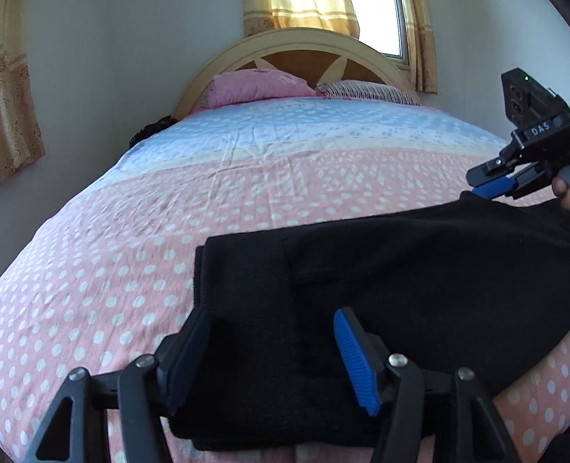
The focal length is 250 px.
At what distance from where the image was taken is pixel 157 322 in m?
0.13

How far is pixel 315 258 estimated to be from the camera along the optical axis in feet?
0.45

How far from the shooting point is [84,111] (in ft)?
3.49

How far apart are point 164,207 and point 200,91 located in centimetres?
169.2

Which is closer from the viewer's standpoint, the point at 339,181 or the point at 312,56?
the point at 339,181

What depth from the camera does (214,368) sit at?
0.292 feet

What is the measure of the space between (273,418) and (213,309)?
62 mm

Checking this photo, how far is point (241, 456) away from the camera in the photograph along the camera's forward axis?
0.227 ft

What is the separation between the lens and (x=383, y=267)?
5.24 inches

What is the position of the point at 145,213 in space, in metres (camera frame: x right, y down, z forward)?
(-0.153, -0.023, 0.242)

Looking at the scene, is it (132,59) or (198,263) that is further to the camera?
(132,59)

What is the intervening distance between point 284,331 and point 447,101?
244.7 cm

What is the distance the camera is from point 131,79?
140.2cm

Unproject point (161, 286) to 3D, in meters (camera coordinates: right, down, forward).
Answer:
(-0.084, 0.037, 0.151)

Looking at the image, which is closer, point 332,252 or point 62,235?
point 332,252

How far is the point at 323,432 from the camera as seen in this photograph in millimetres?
67

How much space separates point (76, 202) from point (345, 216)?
439 mm

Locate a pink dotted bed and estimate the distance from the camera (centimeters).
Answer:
(115, 256), 17.5 centimeters

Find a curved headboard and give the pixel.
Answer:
(298, 45)
